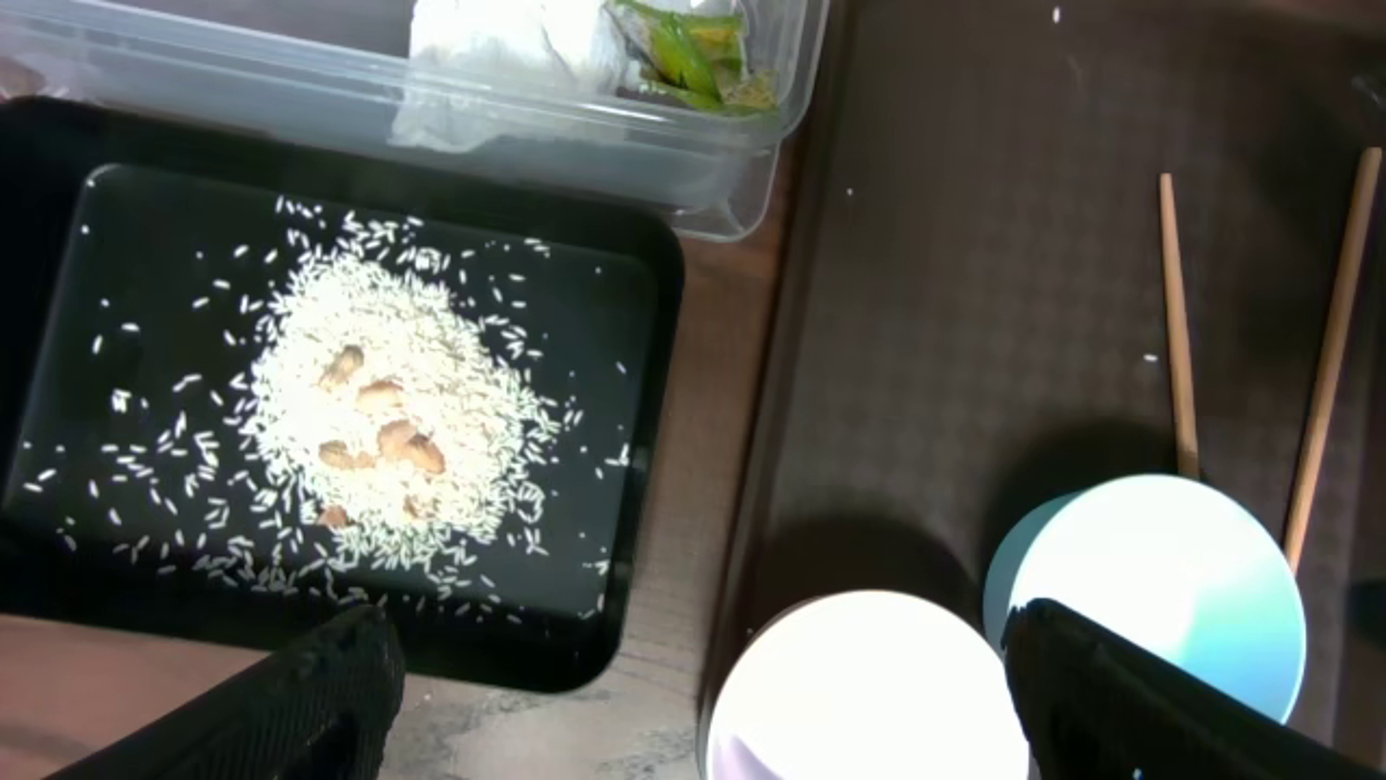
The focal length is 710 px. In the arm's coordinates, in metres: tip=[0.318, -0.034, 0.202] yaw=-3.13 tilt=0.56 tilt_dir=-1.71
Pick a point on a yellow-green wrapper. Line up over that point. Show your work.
Yellow-green wrapper: pixel (694, 50)
Going straight down, the gripper lands at: (650, 517)
Gap right in the image ≈ 0.008 m
Gap up in the image ≈ 0.146 m
Image right, in the arm's axes = (cos(yaw), sin(yaw)) = (cos(-3.13), sin(-3.13)) = (-1.000, -0.012)
Image up, in the arm's axes = (-sin(yaw), cos(yaw)) = (0.012, -1.000)
Move = gap right × image right + gap up × image up = 0.008 × (-1.000, -0.012) + 0.146 × (0.012, -1.000) = (-0.006, -0.146) m
New position = tip + move = (0.318, -0.034) + (-0.006, -0.146) = (0.312, -0.180) m
Distance to move = √((-0.006)² + (-0.146)²) = 0.146 m
Already lined up (within 0.02 m)? 0.146 ≥ 0.02, so no
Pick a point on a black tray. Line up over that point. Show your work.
Black tray: pixel (131, 217)
Going straight down, the gripper lands at: (650, 517)
Gap right in the image ≈ -0.226 m
Gap up in the image ≈ 0.127 m
Image right, in the arm's axes = (cos(yaw), sin(yaw)) = (cos(-3.13), sin(-3.13)) = (-1.000, -0.012)
Image up, in the arm's axes = (-sin(yaw), cos(yaw)) = (0.012, -1.000)
Move = gap right × image right + gap up × image up = -0.226 × (-1.000, -0.012) + 0.127 × (0.012, -1.000) = (0.228, -0.124) m
New position = tip + move = (0.318, -0.034) + (0.228, -0.124) = (0.546, -0.158) m
Distance to move = √(0.228² + (-0.124)²) = 0.260 m
Already lined up (within 0.02 m)? 0.260 ≥ 0.02, so no
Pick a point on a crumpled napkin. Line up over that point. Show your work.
Crumpled napkin: pixel (510, 33)
Going straight down, the gripper lands at: (650, 517)
Gap right in the image ≈ -0.065 m
Gap up in the image ≈ 0.206 m
Image right, in the arm's axes = (cos(yaw), sin(yaw)) = (cos(-3.13), sin(-3.13)) = (-1.000, -0.012)
Image up, in the arm's axes = (-sin(yaw), cos(yaw)) = (0.012, -1.000)
Move = gap right × image right + gap up × image up = -0.065 × (-1.000, -0.012) + 0.206 × (0.012, -1.000) = (0.067, -0.205) m
New position = tip + move = (0.318, -0.034) + (0.067, -0.205) = (0.385, -0.239) m
Distance to move = √(0.067² + (-0.205)²) = 0.216 m
Already lined up (within 0.02 m)? 0.216 ≥ 0.02, so no
